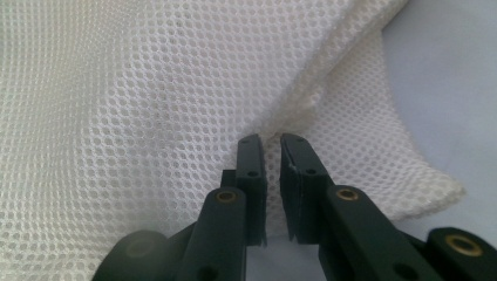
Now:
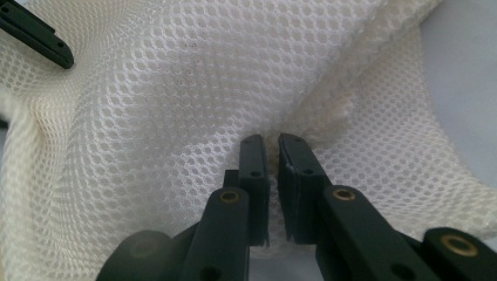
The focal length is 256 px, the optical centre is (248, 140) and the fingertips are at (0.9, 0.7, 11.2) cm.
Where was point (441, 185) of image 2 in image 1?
[397, 169]
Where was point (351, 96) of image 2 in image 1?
[318, 89]
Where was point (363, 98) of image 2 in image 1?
[330, 93]
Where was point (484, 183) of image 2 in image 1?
[432, 166]
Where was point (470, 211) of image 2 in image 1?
[416, 191]
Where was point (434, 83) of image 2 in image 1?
[394, 79]
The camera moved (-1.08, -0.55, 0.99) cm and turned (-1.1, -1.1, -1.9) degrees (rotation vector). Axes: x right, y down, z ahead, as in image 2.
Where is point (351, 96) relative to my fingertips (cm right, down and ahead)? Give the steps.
Match in image 1: (318, 89)
Lens distortion: small
With the camera's turn undone = (318, 89) rotated by (1.1, 1.1, 1.9) degrees = (325, 86)
Disparity in x = 325 - 351 = -26 px
Pixels from centre = 325 - 248 = 77 px
Depth = (focal length * move right - pixels from centre * move ahead) / disparity = (256 * (-1.08) - 77 * 0.99) / (-26) = (-276.48 - 76.23) / (-26) = -352.71 / (-26) = 13.6 cm
Right of the camera = (x - centre x) * depth / focal length = (351 - 248) * 13.6 / 256 = 5.5 cm
Down from the camera = (y - centre y) * depth / focal length = (96 - 140) * 13.6 / 256 = -2.3 cm
Offset = (right, down, depth) - fingertips = (5.5, -2.3, 13.6) - (0.9, 0.7, 11.2) = (4.6, -3.0, 2.4) cm
Would closing now pinch that exact spot? no
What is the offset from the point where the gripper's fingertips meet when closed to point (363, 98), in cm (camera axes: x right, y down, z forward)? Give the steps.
Match in image 1: (330, 93)
Lens distortion: small
With the camera's turn undone = (330, 93) rotated by (1.1, 1.1, 1.9) degrees = (337, 90)
Disparity in x = 337 - 363 = -26 px
Pixels from centre = 337 - 248 = 89 px
Depth = (focal length * move right - pixels from centre * move ahead) / disparity = (256 * (-1.08) - 89 * 0.99) / (-26) = (-276.48 - 88.11) / (-26) = -364.59 / (-26) = 14.0 cm
Right of the camera = (x - centre x) * depth / focal length = (363 - 248) * 14.0 / 256 = 6.3 cm
Down from the camera = (y - centre y) * depth / focal length = (98 - 140) * 14.0 / 256 = -2.3 cm
Offset = (right, down, depth) - fingertips = (6.3, -2.3, 14.0) - (0.9, 0.7, 11.2) = (5.4, -3.0, 2.8) cm
Would closing now pinch that exact spot? no
